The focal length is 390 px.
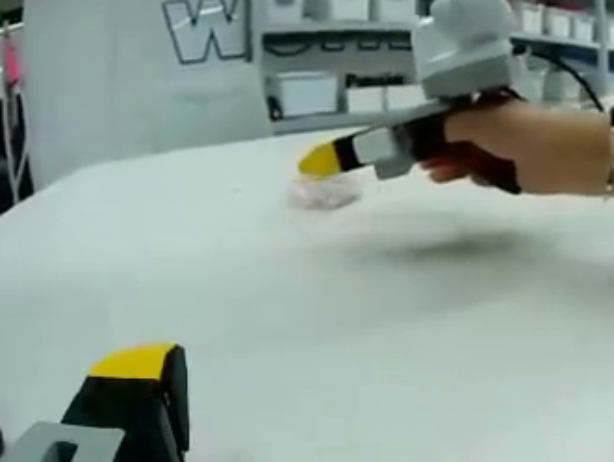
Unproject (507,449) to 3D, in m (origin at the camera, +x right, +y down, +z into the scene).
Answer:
(0.064, 0.082, 0.112)

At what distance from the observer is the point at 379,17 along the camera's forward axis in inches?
82.17

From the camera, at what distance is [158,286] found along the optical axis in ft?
0.925

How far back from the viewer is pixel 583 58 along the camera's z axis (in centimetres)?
276.7

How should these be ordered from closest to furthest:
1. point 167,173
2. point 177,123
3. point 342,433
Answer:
point 342,433, point 167,173, point 177,123

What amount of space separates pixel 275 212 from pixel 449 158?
20.5cm

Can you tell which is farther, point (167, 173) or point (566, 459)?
point (167, 173)

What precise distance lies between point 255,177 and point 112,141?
2.236m

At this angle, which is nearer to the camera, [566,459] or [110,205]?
[566,459]

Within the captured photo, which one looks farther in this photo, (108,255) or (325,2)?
(325,2)

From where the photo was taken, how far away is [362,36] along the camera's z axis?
2613 mm

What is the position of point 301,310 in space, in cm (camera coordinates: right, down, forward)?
(-0.5, 4.7, 23.3)

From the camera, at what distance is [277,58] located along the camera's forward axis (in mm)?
2567

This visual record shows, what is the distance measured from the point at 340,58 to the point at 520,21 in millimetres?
1440

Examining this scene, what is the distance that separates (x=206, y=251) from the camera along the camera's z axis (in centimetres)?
34.2

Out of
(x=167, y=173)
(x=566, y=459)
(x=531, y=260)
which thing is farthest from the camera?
(x=167, y=173)

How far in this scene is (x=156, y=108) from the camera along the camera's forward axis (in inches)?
50.70

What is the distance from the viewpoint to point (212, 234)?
0.384m

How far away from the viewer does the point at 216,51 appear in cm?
249.2

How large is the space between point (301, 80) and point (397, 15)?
0.722 m

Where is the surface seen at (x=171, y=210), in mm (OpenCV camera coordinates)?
(-174, -21, 482)

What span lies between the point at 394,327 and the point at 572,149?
147 mm

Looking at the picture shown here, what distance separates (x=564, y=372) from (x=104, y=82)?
281.0 cm
